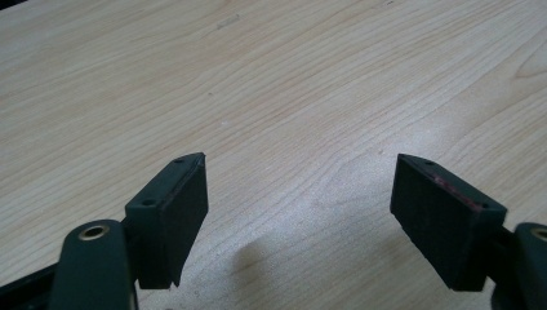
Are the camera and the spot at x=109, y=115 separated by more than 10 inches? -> no
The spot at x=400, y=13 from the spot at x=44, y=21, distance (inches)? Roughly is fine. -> It's about 16 inches.
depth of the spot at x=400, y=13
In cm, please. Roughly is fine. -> Estimated at 23 centimeters.
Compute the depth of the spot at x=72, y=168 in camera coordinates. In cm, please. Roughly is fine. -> Around 18 centimeters.
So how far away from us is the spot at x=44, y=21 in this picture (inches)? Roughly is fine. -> About 13 inches.
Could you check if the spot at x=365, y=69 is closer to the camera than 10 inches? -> yes
